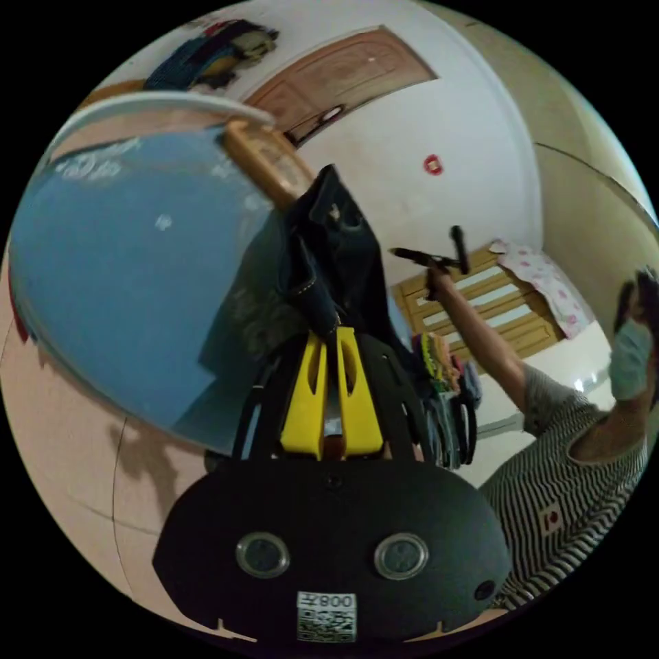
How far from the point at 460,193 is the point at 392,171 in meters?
1.172

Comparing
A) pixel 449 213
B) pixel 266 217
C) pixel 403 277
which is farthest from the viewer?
pixel 403 277

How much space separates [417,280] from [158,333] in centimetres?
389.1

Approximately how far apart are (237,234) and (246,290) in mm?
150

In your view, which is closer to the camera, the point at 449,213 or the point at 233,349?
the point at 233,349

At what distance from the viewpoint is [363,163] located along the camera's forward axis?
2.042 meters

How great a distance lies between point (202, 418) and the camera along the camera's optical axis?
0.222 meters

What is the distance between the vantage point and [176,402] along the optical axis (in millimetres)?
202

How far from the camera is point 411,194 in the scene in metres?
2.330

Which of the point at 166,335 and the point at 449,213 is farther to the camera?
the point at 449,213

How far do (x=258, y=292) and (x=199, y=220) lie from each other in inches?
7.93

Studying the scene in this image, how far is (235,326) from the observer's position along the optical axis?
12.24 inches

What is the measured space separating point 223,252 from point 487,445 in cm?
256.4

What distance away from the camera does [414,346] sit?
1515mm

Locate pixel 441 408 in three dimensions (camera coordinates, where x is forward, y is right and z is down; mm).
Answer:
(1161, 757, 502)

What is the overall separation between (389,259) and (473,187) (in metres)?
2.004

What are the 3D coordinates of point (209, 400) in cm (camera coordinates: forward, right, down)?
(23.9, -17.7, 9.3)

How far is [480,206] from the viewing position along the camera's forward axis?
2.228 meters

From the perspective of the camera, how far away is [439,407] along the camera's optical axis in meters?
1.182

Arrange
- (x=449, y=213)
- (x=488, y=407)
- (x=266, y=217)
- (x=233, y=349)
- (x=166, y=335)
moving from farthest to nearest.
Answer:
1. (x=449, y=213)
2. (x=488, y=407)
3. (x=266, y=217)
4. (x=233, y=349)
5. (x=166, y=335)

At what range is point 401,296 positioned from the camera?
352.6 cm

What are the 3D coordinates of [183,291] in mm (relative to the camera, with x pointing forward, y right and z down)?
(246, -232, -70)
